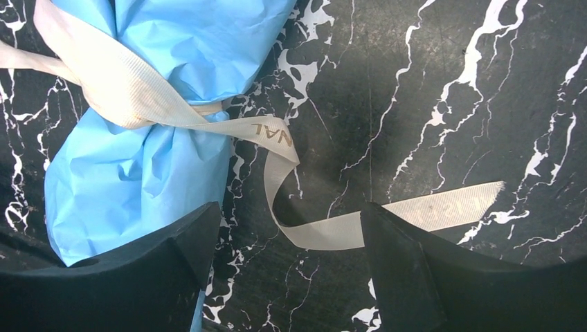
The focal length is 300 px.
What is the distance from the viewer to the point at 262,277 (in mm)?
256

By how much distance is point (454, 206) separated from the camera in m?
0.202

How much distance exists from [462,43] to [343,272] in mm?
178

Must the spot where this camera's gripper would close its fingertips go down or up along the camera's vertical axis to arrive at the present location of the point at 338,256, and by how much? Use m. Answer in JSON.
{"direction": "down", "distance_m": 0.050}

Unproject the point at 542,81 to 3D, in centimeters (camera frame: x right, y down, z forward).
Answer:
(14.1, -5.0, 16.9)

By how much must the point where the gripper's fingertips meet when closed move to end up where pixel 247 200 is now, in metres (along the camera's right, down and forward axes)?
(-0.029, 0.007, 0.086)

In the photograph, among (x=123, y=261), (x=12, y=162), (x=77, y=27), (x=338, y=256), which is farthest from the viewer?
(x=12, y=162)

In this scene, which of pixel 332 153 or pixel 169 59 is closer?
pixel 169 59

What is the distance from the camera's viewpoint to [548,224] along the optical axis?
0.631 feet

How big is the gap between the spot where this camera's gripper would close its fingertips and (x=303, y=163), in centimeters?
7.1

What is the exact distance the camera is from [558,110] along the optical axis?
17.1 cm

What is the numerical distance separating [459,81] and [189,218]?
0.552ft

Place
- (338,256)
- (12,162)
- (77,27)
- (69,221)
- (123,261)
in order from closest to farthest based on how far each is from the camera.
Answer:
(123,261) → (77,27) → (69,221) → (338,256) → (12,162)

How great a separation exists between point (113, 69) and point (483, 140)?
8.20 inches

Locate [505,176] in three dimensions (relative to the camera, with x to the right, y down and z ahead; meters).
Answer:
(0.134, 0.004, 0.189)

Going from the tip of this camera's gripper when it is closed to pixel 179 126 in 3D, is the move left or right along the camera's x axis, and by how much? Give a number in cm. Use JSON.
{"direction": "left", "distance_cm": 5.2}

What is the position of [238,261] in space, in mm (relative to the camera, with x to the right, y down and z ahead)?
(-47, 79, 256)

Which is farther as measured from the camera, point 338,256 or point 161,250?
point 338,256

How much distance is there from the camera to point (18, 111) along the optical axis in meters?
0.256

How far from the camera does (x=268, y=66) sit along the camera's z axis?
7.83 inches

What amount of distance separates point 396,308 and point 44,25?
20.9 centimetres

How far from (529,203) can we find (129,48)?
24.8cm

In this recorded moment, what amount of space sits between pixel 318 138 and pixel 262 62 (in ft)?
0.221

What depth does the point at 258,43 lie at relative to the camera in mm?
153

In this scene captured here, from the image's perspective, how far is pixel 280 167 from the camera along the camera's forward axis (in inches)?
8.66

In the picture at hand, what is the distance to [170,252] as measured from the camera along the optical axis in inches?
3.53
